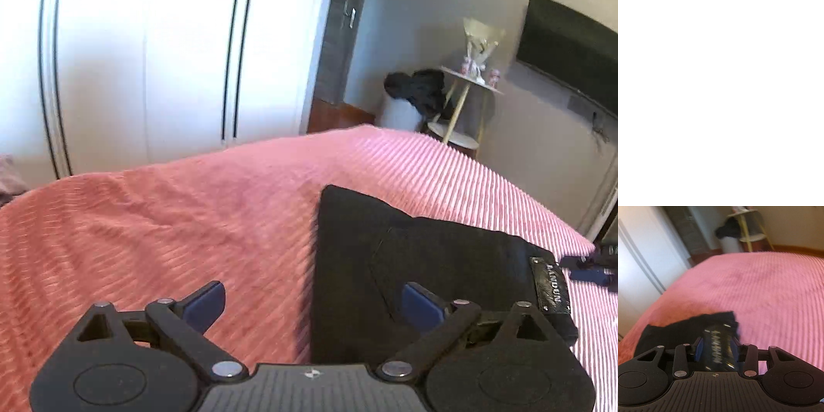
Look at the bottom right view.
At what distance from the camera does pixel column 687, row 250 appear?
about 294.6 cm
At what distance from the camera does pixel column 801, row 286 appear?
about 27.9 cm
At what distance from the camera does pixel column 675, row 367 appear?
about 6.0 cm
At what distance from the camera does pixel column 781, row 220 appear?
about 117.7 cm
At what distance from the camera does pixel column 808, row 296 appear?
about 24.6 cm
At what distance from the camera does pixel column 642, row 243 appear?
about 102.0 cm
